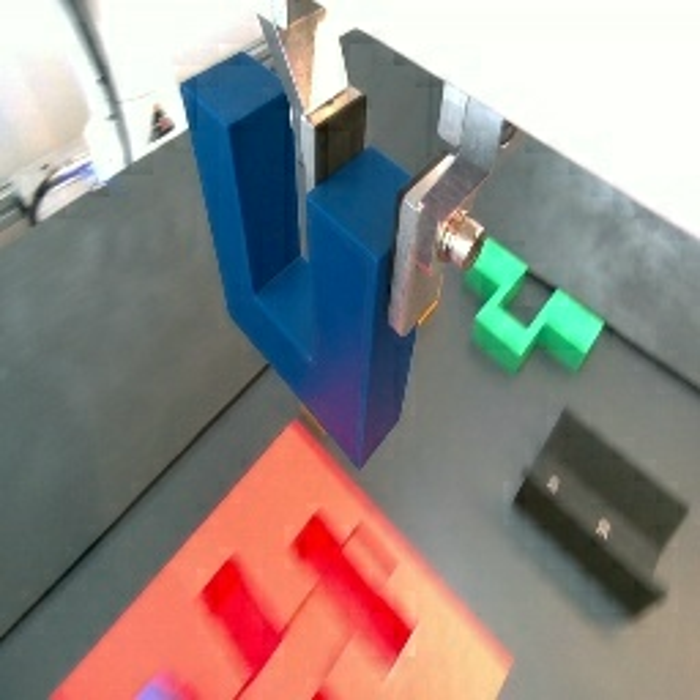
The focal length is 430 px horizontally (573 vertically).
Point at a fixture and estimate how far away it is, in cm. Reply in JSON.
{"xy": [602, 507], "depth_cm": 41.1}
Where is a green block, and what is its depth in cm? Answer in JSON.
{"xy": [572, 321], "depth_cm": 49.4}
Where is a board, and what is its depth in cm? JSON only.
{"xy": [261, 501], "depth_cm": 36.5}
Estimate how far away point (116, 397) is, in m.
0.408
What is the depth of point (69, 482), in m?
0.386
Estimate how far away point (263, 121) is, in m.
0.168
